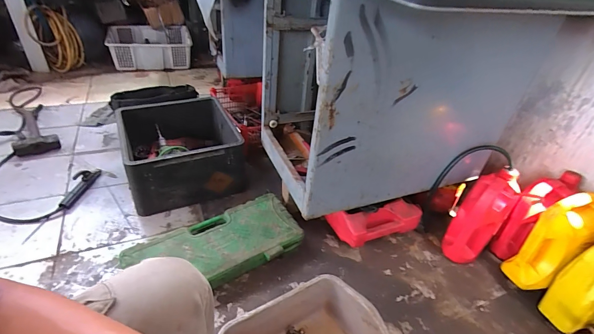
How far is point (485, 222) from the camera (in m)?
0.938
